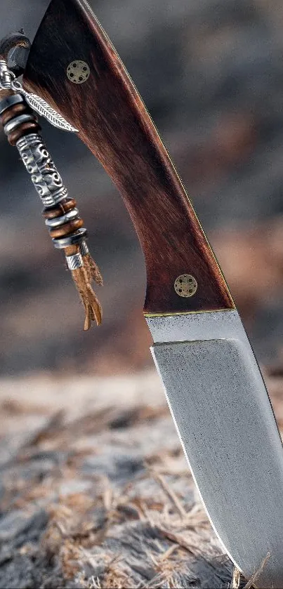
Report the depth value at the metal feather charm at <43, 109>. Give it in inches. 15.7
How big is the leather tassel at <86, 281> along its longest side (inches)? 1.1
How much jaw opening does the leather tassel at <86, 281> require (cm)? 1.0
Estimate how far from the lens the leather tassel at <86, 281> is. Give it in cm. 42.0
